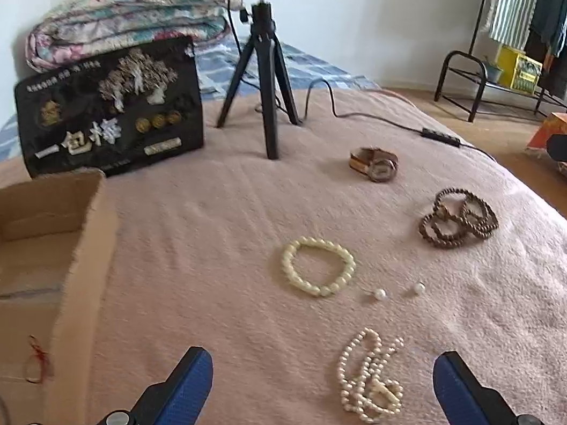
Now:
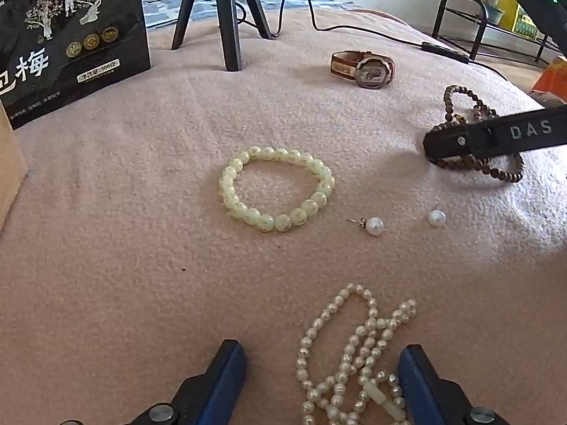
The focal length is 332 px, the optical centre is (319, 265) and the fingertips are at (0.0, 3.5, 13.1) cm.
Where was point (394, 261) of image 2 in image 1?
[391, 315]
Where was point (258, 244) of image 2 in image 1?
[311, 304]
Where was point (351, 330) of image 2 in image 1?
[366, 354]
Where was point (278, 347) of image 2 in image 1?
[327, 361]
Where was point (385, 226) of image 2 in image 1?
[386, 294]
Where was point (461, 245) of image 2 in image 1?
[434, 305]
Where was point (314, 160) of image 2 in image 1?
[342, 249]
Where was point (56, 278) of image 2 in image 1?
[173, 317]
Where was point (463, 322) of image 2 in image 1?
[432, 352]
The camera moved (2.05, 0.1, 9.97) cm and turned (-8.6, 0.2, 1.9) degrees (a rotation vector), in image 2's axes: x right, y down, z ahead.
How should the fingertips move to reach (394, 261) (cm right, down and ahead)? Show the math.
Match in image 1: (391, 315)
Lens distortion: small
With the camera's turn undone = (391, 315) rotated by (8.6, -0.2, -1.9) degrees = (390, 262)
Parallax in x = 390 − 394 = -4 px, too small to triangulate
Depth by eye ≈ 14.7 cm
Right of the camera = (x − centre x) × depth / focal length = (394 − 319) × 14.7 / 332 = 3.3 cm
Down from the camera = (y − centre y) × depth / focal length = (261 − 265) × 14.7 / 332 = -0.2 cm
From the fingertips = (right, down, depth) − fingertips = (3.3, -0.2, 14.7) − (0.0, 3.5, 13.1) = (3.3, -3.7, 1.6) cm
Between the fingers? no
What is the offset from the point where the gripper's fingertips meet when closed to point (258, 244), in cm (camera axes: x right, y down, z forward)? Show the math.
Match in image 1: (311, 304)
Lens distortion: small
With the camera's turn undone = (311, 304) rotated by (8.6, -0.2, -1.9) degrees = (310, 254)
Parallax in x = 310 − 258 = 52 px
Pixels from centre = 310 − 319 = -9 px
Depth = (focal length × move right − pixels from centre × move ahead) / parallax = (332 × 2.05 − (-9) × 9.97) / 52 = (680.6 − (-89.73)) / 52 = 770.33 / 52 = 14.8 cm
Right of the camera = (x − centre x) × depth / focal length = (258 − 319) × 14.8 / 332 = -2.7 cm
Down from the camera = (y − centre y) × depth / focal length = (244 − 265) × 14.8 / 332 = -0.9 cm
From the fingertips = (right, down, depth) − fingertips = (-2.7, -0.9, 14.8) − (0.0, 3.5, 13.1) = (-2.7, -4.4, 1.7) cm
Between the fingers? no
